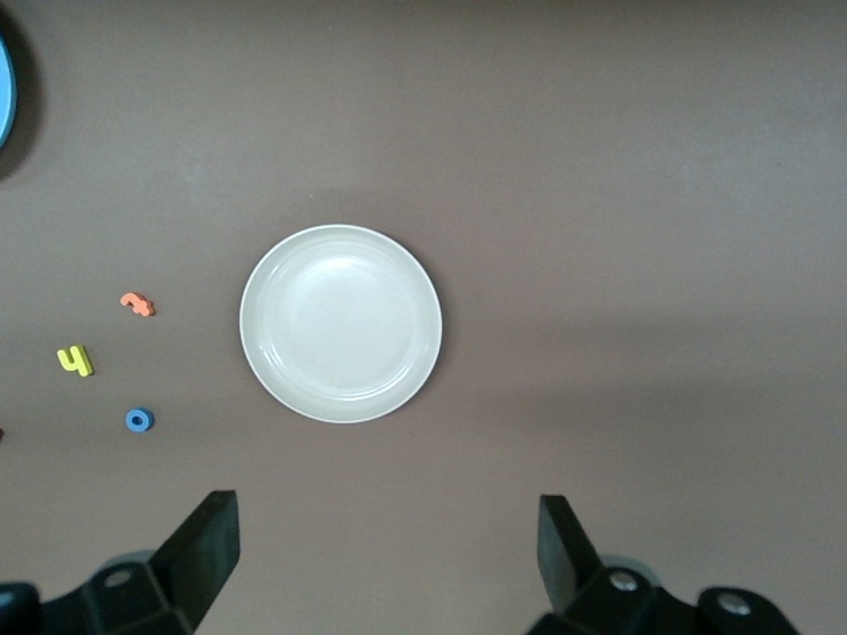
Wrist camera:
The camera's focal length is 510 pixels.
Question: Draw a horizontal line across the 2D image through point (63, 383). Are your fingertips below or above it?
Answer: below

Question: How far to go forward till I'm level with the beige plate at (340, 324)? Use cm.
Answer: approx. 36.5 cm

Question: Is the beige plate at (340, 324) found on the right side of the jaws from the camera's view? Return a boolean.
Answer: false

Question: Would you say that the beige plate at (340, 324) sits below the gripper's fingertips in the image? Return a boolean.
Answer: false

